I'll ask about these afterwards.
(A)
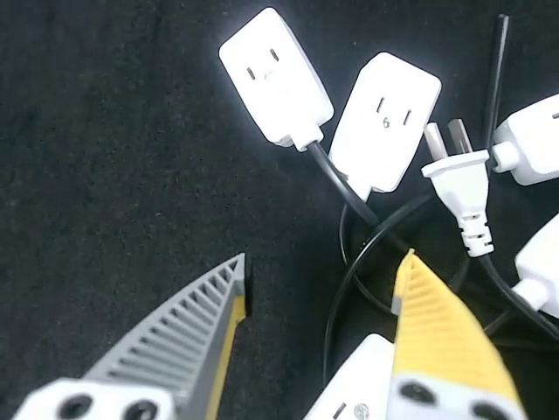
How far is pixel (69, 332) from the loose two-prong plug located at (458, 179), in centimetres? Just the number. 16.3
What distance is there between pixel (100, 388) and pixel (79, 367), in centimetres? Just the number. 10.3
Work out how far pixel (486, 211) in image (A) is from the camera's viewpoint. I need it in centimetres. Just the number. 16.7
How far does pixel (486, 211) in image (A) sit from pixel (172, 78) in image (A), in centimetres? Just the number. 14.7
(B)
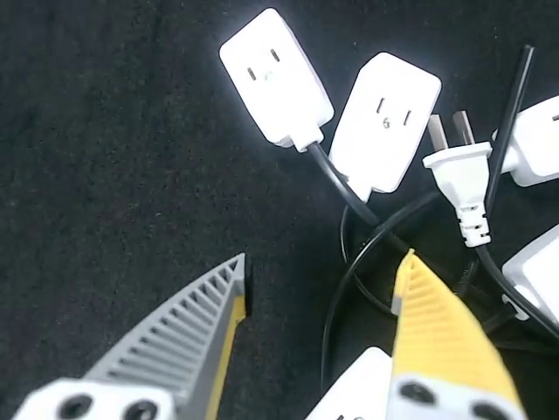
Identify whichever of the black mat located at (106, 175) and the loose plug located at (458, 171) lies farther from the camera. black mat
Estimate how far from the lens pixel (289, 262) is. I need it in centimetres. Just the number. 16.4
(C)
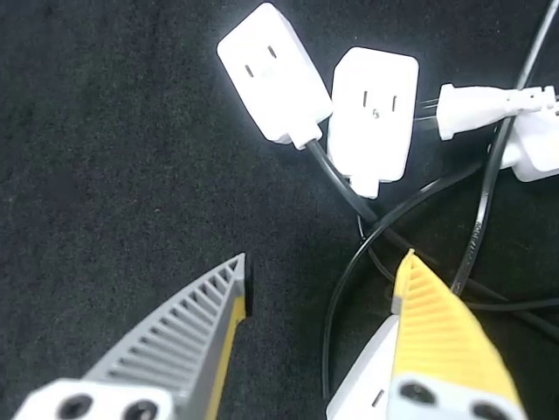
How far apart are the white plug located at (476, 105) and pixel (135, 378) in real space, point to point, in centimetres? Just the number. 14.4
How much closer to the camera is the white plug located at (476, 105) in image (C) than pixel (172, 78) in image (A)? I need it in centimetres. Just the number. 2.9
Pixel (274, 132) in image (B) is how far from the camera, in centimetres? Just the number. 15.7
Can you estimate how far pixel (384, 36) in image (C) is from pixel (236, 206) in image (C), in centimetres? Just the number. 10.2
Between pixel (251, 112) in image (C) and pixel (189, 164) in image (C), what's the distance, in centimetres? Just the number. 3.6
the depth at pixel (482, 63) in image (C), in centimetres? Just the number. 17.7
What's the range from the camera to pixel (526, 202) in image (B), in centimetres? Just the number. 16.7
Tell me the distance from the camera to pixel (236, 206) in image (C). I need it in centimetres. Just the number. 16.8
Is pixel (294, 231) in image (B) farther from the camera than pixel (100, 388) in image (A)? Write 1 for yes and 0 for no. 1
